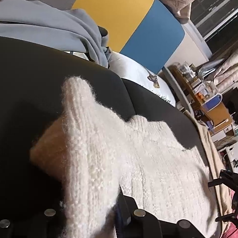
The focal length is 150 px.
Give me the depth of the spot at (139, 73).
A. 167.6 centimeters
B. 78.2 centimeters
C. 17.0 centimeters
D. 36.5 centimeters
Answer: B
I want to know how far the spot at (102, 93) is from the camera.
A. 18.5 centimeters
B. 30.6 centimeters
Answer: B
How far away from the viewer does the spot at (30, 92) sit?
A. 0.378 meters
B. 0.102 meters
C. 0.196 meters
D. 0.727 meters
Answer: C
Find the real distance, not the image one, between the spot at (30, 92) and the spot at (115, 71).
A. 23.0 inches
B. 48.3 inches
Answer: A
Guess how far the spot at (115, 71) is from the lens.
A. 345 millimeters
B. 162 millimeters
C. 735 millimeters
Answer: C
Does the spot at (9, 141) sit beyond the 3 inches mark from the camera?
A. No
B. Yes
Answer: B
